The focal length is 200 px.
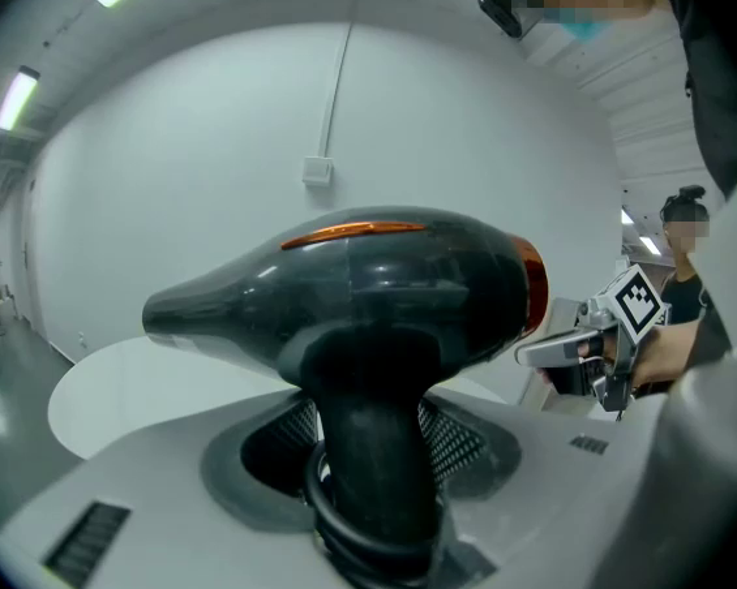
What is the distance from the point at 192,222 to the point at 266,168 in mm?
361

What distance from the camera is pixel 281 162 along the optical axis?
570mm

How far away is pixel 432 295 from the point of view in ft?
0.24

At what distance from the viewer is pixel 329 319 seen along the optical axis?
0.07m

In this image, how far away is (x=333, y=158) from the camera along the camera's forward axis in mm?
585

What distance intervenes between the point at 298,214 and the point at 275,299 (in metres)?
0.64

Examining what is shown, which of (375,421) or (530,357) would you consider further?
(530,357)

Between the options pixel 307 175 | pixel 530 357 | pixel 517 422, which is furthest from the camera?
pixel 307 175

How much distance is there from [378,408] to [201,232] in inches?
33.70

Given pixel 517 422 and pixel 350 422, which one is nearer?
pixel 517 422

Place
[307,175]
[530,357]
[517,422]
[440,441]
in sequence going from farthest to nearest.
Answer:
[307,175] → [530,357] → [440,441] → [517,422]

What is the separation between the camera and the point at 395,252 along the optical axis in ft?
0.24

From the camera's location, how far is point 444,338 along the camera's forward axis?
3.12 inches

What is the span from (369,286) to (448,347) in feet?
0.14

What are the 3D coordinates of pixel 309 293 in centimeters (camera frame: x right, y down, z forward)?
(-2.3, 0.0, 7.4)

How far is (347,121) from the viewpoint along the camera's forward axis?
56.0 cm

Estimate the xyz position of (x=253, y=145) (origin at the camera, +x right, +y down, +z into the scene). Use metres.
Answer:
(-0.410, -0.545, 0.543)

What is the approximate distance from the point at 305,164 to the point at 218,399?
0.70 meters

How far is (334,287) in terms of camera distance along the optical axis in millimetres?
72

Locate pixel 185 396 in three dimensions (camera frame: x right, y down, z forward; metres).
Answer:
(-0.398, 0.229, 0.305)

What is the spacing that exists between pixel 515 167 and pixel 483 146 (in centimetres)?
17.6

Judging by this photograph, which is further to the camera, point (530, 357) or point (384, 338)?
point (530, 357)

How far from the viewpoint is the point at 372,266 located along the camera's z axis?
72 millimetres
